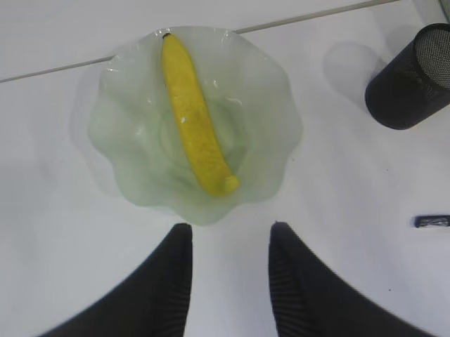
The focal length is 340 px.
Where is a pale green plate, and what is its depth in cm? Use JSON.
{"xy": [246, 88], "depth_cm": 41.2}
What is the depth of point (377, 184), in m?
0.416
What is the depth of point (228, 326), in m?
0.351
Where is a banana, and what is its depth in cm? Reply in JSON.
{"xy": [214, 175], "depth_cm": 34.0}
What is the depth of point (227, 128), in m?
0.415
